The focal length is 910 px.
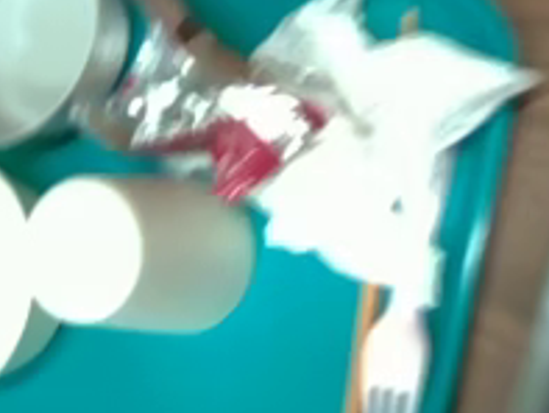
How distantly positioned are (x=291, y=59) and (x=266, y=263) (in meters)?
0.09

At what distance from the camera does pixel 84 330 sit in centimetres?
44.9

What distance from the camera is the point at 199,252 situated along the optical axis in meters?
0.38

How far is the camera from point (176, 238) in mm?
364

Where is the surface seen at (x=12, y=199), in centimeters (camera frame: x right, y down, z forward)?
(-12.3, -0.4, 42.2)

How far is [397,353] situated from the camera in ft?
1.23

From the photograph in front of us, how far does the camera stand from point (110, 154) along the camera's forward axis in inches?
17.65

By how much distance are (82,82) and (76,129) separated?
2.35 inches

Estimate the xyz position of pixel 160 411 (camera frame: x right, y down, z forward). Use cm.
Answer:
(-5.4, 9.6, 42.9)

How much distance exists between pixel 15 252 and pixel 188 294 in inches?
5.03

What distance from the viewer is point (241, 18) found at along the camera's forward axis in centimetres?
42.4

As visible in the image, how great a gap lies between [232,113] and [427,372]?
0.431 feet

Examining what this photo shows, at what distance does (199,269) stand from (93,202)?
0.06 m

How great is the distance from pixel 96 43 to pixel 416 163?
153 mm

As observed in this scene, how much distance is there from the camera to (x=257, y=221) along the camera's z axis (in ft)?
1.35

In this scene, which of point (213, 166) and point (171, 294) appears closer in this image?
point (171, 294)

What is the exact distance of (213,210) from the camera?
390mm

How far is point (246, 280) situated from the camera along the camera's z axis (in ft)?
1.34

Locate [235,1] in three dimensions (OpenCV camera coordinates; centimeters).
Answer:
(-1.9, -9.7, 42.5)
